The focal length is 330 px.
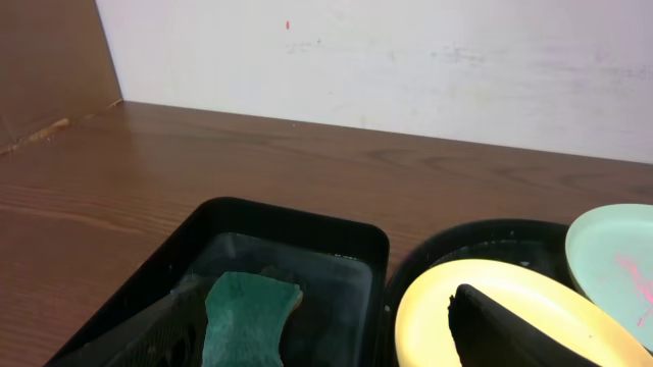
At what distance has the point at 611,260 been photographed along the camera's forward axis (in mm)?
323

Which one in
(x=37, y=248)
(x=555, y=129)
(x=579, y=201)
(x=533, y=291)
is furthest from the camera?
(x=555, y=129)

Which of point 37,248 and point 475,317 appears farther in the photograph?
point 37,248

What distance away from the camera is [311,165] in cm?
48.9

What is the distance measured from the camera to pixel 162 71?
1.987 feet

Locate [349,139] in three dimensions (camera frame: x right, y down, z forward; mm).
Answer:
(33, -77, 570)

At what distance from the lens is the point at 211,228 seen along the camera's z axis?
13.64 inches

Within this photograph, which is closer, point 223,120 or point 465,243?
point 465,243

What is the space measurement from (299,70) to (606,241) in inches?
18.78

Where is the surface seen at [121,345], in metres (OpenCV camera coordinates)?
(-0.038, 0.030, 0.060)

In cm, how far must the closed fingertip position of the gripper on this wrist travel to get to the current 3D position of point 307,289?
21.6

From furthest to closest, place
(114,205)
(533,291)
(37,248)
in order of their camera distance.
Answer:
(114,205) → (37,248) → (533,291)

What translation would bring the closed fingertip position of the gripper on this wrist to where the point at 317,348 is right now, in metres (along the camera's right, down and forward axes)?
(-0.009, 0.092, 0.158)

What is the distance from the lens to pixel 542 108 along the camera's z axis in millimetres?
532

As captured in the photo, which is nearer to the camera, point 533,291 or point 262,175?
point 533,291

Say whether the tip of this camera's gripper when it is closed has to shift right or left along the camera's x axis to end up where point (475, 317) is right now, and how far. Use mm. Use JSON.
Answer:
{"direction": "right", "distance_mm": 37}

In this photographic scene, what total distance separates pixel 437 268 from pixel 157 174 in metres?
0.373

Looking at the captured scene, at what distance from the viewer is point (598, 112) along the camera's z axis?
1.710 feet

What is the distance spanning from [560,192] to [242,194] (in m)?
0.439

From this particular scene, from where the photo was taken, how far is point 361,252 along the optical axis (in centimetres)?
32.9

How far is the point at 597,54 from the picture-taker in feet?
1.586

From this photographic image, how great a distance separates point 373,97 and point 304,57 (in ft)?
0.438

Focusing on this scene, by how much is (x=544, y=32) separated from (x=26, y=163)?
2.501 feet

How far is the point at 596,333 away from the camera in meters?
0.256

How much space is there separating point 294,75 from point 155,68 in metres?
0.263

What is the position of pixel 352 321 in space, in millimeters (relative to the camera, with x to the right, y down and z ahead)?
(19, 114, 275)

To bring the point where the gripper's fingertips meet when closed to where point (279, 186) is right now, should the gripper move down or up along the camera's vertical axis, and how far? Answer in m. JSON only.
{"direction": "up", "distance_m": 0.031}
